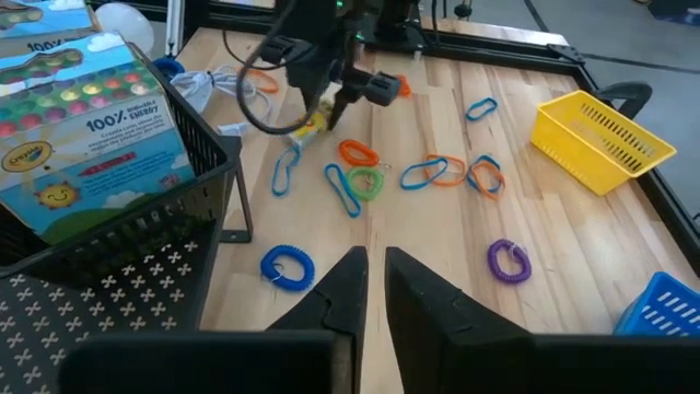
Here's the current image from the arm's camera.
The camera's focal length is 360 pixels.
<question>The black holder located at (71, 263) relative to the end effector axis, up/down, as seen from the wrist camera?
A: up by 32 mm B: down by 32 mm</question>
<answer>B</answer>
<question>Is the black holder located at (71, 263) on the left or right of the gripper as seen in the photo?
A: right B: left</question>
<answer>B</answer>
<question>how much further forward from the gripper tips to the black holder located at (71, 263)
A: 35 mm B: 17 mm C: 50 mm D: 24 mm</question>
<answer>C</answer>
